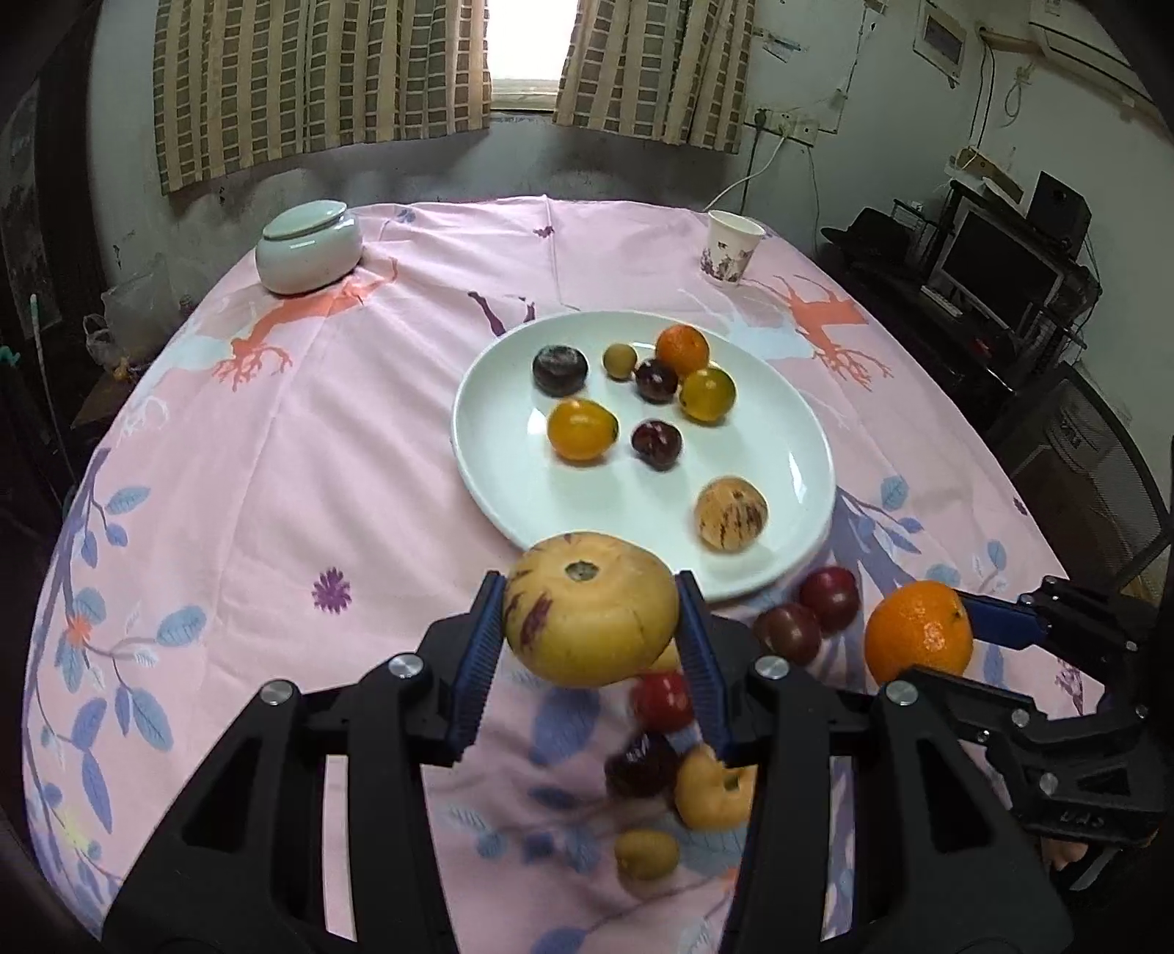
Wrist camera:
1. Passing an item from the spot of the lidded pale green ceramic jar to the spot of the paper cup, which image direction does it move: right or left?
right
2. If the lidded pale green ceramic jar were moved halfway toward the striped melon at (729, 511), would it then be left of the striped melon at (729, 511) in the camera's view?
yes
3. If a portrait-mode effect kept the foreground crisp and blurred the background, which of the striped melon at (729, 511) or the yellow pepino melon at (591, 609) would end up sharper?
the yellow pepino melon
4. Which would be less likely to stick out past the edges of a small coaster if placed on it, the yellow pepino melon at (591, 609) or the lidded pale green ceramic jar?
the yellow pepino melon
5. If the photo is rotated 90 degrees clockwise, which ends up farther right: the yellow pepino melon at (591, 609) or the lidded pale green ceramic jar?
the lidded pale green ceramic jar
6. After mirroring the image left-to-right, which would appear higher, the yellow pepino melon at (591, 609) or the lidded pale green ceramic jar?
the lidded pale green ceramic jar
